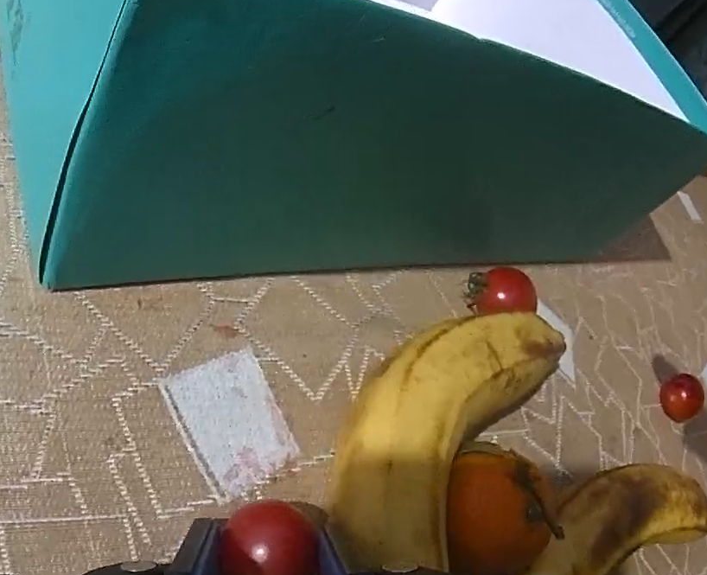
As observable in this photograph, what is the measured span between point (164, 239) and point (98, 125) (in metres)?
0.05

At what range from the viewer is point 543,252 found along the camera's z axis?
0.995ft

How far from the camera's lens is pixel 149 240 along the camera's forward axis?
0.17 m

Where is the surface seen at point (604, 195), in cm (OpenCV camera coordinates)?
(10.8, -4.2, 26.3)

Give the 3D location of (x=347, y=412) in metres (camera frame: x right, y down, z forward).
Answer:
(-0.002, 0.040, 0.205)

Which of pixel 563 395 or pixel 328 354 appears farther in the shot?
pixel 563 395

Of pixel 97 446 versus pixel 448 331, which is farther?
pixel 448 331

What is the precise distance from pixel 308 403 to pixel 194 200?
0.07 meters

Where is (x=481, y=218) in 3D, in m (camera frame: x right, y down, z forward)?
(0.048, -0.026, 0.236)

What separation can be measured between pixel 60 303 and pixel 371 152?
9.6 centimetres

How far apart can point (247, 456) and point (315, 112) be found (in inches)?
3.79

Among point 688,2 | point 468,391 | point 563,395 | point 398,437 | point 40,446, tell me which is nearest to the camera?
point 40,446

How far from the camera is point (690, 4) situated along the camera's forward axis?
0.41 metres

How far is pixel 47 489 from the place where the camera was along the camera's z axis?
14.2cm

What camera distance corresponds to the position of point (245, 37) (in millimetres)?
119

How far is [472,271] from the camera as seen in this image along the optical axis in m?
0.28

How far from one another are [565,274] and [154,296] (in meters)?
0.22

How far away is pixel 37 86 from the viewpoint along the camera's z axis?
15.6 cm

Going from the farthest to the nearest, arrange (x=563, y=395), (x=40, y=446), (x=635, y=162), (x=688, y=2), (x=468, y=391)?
(x=688, y=2) > (x=563, y=395) > (x=635, y=162) > (x=468, y=391) > (x=40, y=446)

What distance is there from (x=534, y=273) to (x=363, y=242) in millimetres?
123

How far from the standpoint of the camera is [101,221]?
0.501 ft

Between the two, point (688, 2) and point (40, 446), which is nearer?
point (40, 446)

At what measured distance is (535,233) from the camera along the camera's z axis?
0.898 ft
